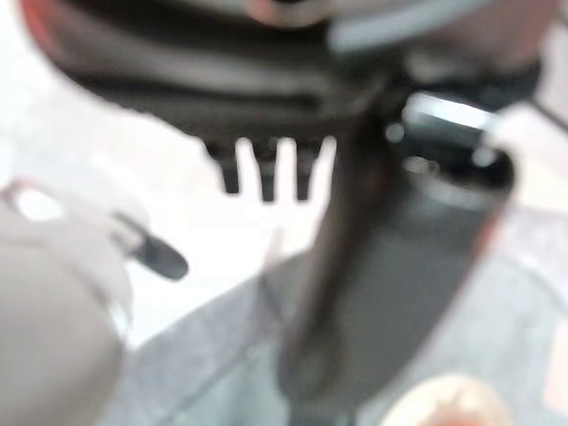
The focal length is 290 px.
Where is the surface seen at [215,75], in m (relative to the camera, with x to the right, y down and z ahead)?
(-0.010, -0.020, 0.044)

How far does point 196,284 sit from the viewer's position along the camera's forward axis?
560 mm

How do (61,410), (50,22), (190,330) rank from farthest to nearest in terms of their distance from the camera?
(190,330) > (61,410) > (50,22)

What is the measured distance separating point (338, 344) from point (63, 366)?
0.143m

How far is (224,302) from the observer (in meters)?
0.544

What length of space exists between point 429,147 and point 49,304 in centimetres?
18.2

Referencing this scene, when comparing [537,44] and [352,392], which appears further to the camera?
[352,392]

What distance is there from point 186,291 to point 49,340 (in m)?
0.430

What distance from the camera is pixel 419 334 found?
63 mm

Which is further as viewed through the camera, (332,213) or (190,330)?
(190,330)

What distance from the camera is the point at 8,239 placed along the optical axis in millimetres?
162

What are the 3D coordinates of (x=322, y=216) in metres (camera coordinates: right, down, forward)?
(0.010, 0.001, 0.075)

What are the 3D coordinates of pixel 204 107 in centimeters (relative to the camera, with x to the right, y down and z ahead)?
(-1.3, -1.8, 5.1)

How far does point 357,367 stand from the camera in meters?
0.078

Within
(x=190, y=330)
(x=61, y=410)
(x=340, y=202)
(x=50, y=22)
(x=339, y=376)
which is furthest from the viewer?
(x=190, y=330)

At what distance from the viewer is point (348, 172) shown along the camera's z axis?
0.200ft

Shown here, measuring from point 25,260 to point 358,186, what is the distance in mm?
184

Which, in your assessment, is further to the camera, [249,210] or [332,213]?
[249,210]

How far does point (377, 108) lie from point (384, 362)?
2.39 inches

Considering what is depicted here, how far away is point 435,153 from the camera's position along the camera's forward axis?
0.051 m

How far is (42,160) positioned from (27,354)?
517 millimetres

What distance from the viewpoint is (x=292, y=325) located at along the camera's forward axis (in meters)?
0.093

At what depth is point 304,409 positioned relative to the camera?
3.91 inches
